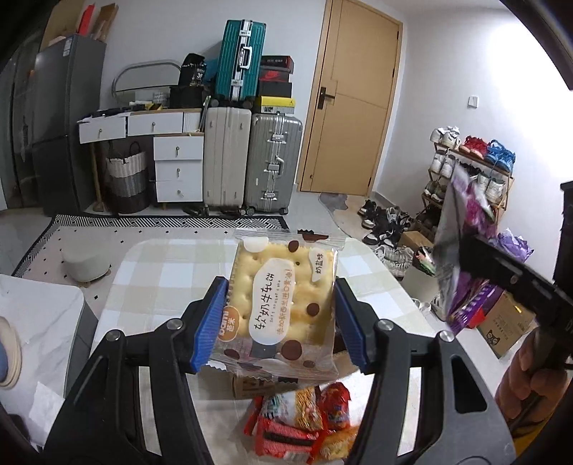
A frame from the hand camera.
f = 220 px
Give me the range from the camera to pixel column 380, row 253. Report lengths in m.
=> 1.339 m
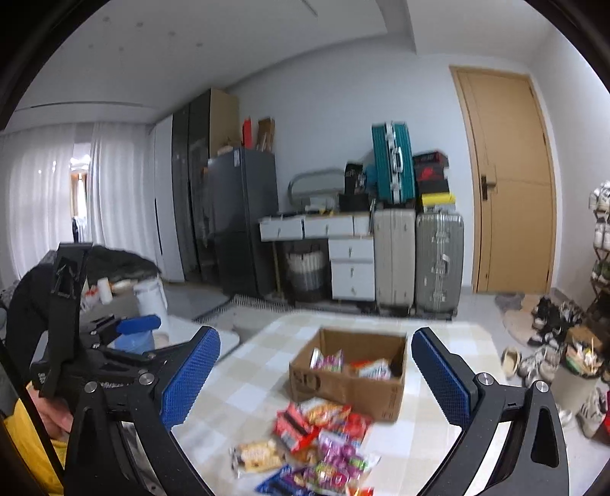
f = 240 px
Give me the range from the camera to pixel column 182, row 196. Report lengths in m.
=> 2.367 m
